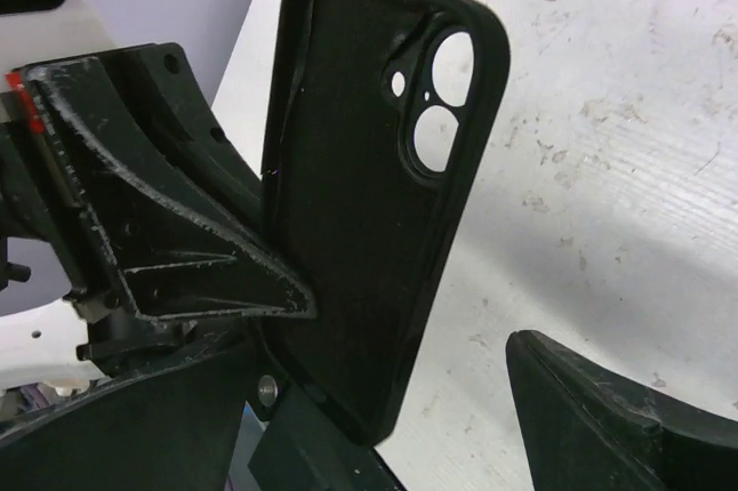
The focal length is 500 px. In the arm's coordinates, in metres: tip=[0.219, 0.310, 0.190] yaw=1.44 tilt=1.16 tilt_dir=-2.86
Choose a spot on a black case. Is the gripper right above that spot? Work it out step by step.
Black case: at (362, 211)
Spot straight below the gripper: (395, 334)
Error right in the image ≈ -0.001 m
Error up in the image ≈ 0.036 m
Image right, in the arm's axes = (cos(yaw), sin(yaw)) = (cos(1.44), sin(1.44)) = (0.130, 0.991)
Image up, in the arm's axes = (-sin(yaw), cos(yaw)) = (-0.991, 0.130)
Move = error right × image right + error up × image up = -0.001 × (0.130, 0.991) + 0.036 × (-0.991, 0.130) = (-0.036, 0.004) m
Target = tip + move = (0.219, 0.310) + (-0.036, 0.004) = (0.183, 0.314) m
Length of the move = √((-0.036)² + 0.004²) = 0.036 m
Lined up (within 0.02 m)? 0.036 ≥ 0.02, so no
